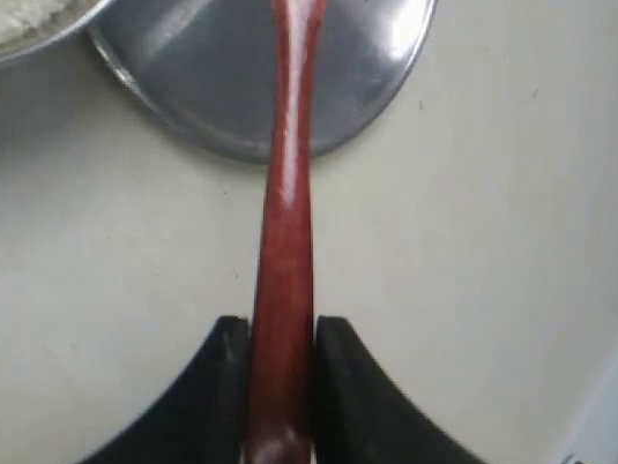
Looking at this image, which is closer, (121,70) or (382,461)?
(382,461)

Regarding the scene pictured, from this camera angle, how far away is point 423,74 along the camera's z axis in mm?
339

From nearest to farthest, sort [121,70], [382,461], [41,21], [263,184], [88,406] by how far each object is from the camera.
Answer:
[382,461] → [41,21] → [121,70] → [88,406] → [263,184]

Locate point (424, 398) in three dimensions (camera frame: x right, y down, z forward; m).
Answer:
(0.087, 0.126, 0.442)

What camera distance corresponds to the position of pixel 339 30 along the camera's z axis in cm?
27.1

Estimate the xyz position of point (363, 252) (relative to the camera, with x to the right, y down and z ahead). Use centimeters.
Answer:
(3.3, 1.2, 34.4)

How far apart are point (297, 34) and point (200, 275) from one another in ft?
0.555

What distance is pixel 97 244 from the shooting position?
0.224 metres

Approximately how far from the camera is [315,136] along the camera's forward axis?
27.0 cm

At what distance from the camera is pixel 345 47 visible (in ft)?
0.902

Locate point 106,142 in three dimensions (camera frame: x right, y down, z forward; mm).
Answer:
(-78, -35, 216)

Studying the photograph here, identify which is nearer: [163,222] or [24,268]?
[24,268]

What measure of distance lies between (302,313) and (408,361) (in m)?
0.322

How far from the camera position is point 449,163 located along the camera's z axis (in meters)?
0.383

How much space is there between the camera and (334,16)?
269mm

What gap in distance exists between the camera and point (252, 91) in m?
0.249

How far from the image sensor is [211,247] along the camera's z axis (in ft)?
0.867

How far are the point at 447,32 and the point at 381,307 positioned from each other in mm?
175

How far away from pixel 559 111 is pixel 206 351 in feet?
1.476

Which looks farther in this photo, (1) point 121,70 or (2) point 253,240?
(2) point 253,240

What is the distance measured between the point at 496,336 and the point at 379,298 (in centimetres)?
18.0

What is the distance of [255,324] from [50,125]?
0.449 ft

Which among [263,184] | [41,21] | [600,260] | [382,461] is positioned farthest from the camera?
[600,260]
